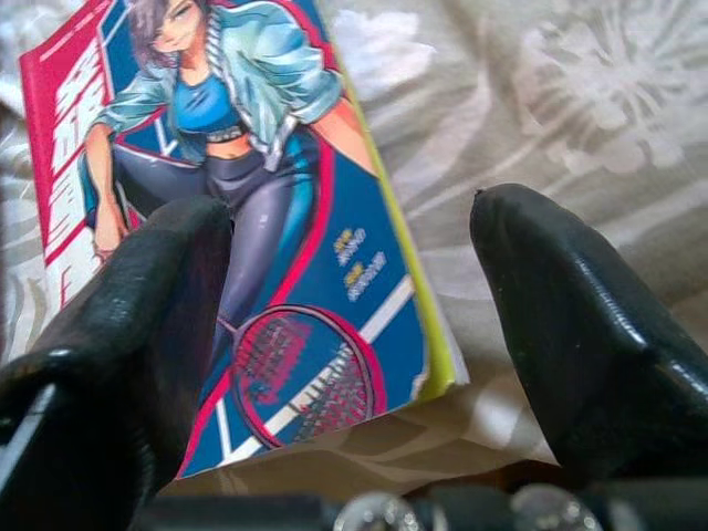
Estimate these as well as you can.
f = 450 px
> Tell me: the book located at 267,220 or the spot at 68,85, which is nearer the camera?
The book located at 267,220
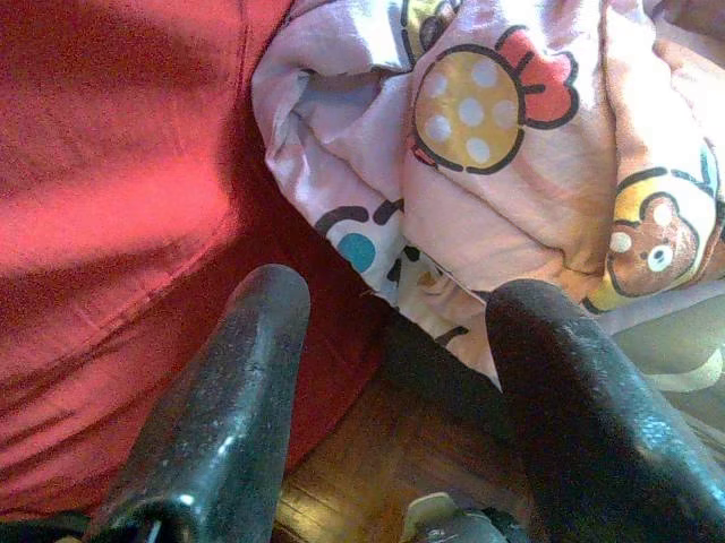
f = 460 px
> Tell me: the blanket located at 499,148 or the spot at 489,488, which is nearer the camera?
The blanket located at 499,148
